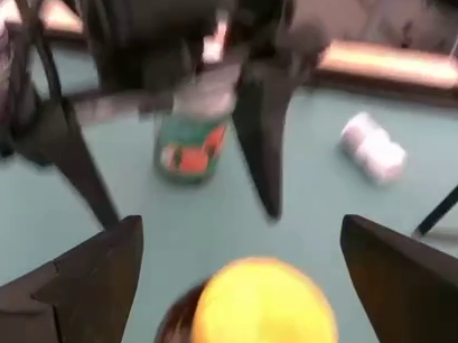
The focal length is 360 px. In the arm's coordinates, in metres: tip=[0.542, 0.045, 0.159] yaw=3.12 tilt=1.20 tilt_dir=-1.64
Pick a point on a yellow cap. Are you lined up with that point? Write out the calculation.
Yellow cap: at (263, 322)
Where the gripper would land, going straight down: (228, 267)
Offset right in the picture ≈ 0.009 m
Offset up in the picture ≈ -0.019 m
Picture right, in the arm's axes = (cos(yaw), sin(yaw)) = (cos(3.12), sin(3.12)) = (-1.000, 0.022)
Picture up, in the arm's axes = (-sin(yaw), cos(yaw)) = (-0.022, -1.000)
Move = offset right * picture right + offset up * picture up = 0.009 * (-1.000, 0.022) + (-0.019) * (-0.022, -1.000) = (-0.009, 0.019) m
New position = tip + move = (0.542, 0.045) + (-0.009, 0.019) = (0.533, 0.064) m
Distance to move = sqrt((-0.009)^2 + 0.019^2) = 0.021 m
Lined up (within 0.02 m)? 0.021 >= 0.02, so no
